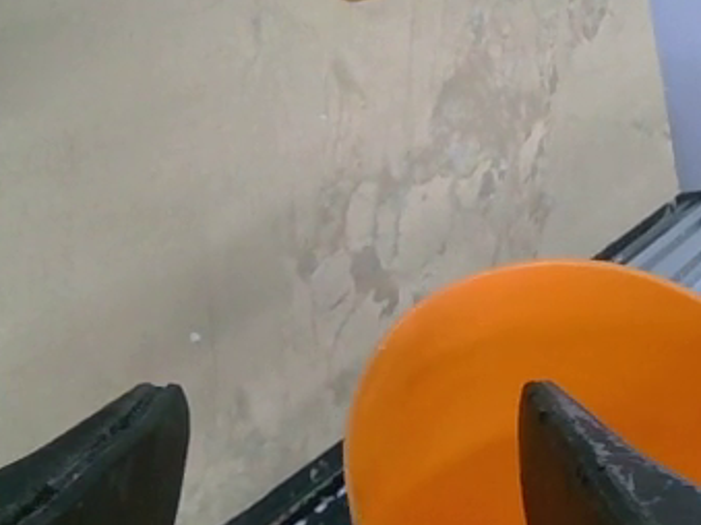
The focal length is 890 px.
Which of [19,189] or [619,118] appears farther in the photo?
[619,118]

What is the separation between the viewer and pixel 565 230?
67.1cm

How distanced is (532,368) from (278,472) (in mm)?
322

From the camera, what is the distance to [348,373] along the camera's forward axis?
20.35 inches

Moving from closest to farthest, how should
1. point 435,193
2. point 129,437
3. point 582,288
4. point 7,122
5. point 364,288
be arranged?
point 129,437
point 582,288
point 7,122
point 364,288
point 435,193

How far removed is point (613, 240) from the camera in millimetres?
721

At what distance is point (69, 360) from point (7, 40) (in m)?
0.139

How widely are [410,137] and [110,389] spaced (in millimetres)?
242

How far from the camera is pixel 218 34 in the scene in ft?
1.474

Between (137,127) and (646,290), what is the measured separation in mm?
301

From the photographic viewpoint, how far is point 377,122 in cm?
53.0

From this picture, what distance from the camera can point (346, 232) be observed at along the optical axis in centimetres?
51.3

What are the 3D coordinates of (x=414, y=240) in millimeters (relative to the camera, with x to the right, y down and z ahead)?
(40, -13, 553)

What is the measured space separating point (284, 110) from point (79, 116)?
118mm

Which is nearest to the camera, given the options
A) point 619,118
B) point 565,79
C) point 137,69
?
point 137,69

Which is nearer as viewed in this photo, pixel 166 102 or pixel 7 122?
pixel 7 122

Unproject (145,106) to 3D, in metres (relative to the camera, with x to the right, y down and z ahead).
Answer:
(-0.096, -0.073, 0.421)

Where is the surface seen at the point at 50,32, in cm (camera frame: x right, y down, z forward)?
(-12.9, -10.0, 38.9)

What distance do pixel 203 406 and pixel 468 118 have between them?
0.871 ft

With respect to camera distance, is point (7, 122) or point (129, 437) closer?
point (129, 437)

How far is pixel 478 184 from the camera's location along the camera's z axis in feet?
1.958

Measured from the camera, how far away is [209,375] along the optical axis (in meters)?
0.451

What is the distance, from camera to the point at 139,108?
1.375 ft
